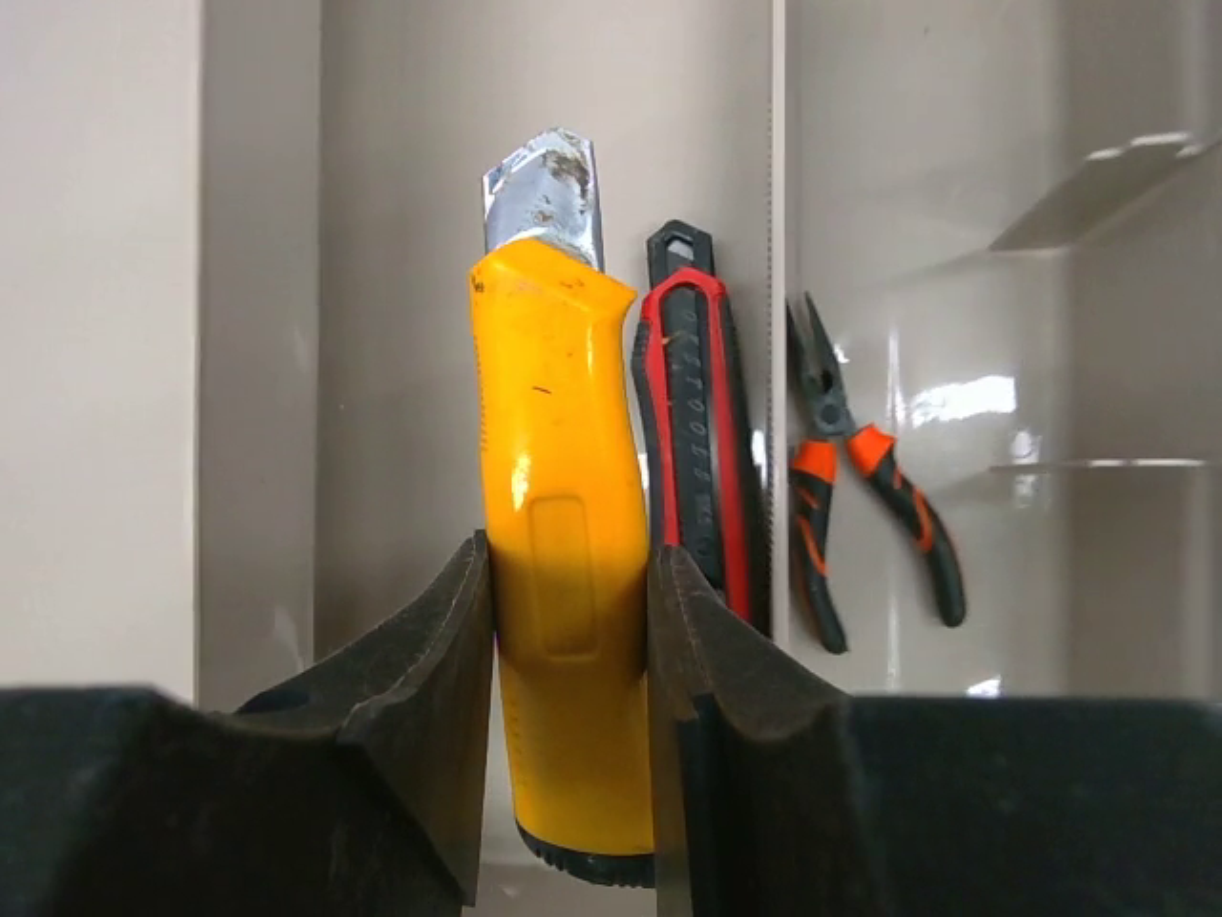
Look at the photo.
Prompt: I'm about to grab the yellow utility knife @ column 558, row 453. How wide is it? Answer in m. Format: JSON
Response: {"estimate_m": 0.027}

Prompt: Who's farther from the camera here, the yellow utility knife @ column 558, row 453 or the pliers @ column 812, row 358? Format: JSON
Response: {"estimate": "pliers"}

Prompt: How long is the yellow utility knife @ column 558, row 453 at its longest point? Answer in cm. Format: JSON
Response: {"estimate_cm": 13.2}

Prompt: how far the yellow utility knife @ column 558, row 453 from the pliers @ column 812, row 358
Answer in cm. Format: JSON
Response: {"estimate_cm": 24.5}

